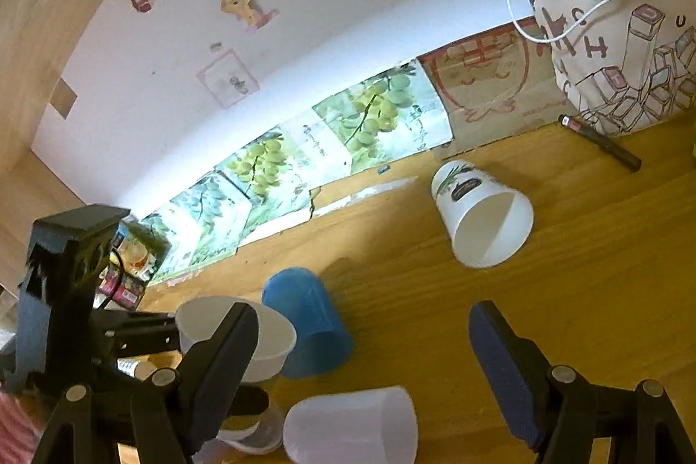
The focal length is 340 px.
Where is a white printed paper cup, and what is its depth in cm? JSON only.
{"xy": [481, 216], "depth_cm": 24.7}
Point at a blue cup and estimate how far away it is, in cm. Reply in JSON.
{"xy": [308, 323], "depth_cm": 26.9}
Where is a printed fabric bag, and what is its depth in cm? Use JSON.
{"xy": [629, 54], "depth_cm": 20.6}
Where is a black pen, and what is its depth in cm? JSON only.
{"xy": [601, 144], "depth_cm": 27.2}
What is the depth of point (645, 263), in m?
0.19
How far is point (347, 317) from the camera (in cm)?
32.1
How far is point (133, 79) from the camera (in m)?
0.40
